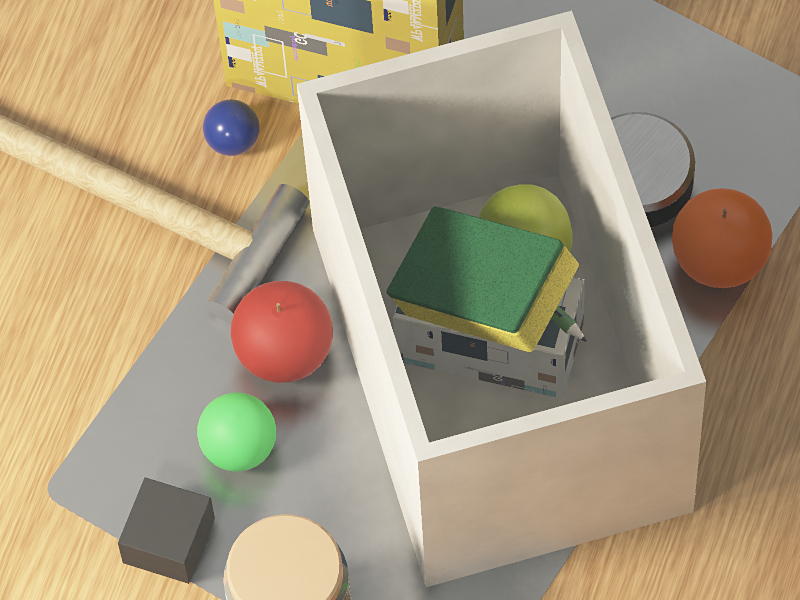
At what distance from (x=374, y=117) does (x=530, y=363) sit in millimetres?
210

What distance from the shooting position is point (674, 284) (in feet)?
9.123

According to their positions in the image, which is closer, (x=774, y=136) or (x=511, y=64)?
(x=511, y=64)

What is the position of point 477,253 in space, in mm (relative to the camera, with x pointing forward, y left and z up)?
(2594, -53, 32)

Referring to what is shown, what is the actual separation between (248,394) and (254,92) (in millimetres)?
275

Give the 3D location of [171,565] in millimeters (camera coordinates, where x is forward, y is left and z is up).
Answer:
(2664, 162, -188)

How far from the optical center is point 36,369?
2767 millimetres

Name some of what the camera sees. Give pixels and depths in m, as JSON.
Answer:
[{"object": "ball", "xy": [236, 431], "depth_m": 2.679}, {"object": "sponge", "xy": [483, 278], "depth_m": 2.581}]

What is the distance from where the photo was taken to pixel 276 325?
2701 mm

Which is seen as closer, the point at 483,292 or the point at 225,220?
the point at 483,292

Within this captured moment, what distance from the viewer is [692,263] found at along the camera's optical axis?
2738 mm

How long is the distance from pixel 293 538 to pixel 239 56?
1.405 ft

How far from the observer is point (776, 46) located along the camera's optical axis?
2.869 metres

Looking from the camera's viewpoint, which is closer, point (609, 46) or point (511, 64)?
point (511, 64)

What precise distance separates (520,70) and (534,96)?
4.4 cm

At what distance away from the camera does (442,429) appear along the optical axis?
273.1 cm

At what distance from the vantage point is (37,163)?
2.823 metres

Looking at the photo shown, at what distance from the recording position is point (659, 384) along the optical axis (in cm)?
250.2
